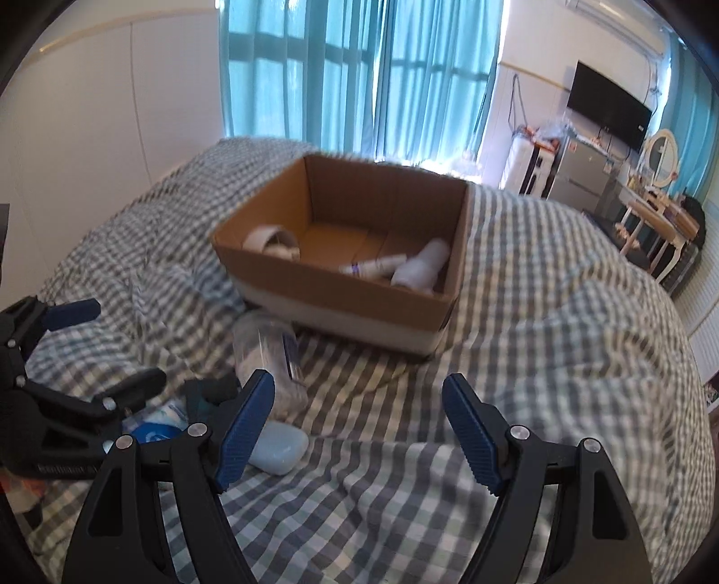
Operator: is the point at (305,327) further away than 60 centimetres from cam
(Y/N)
Robot: N
Operator: Where in the image can you see any box?
Robot: (346,252)
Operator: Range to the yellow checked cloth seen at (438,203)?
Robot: Not in frame
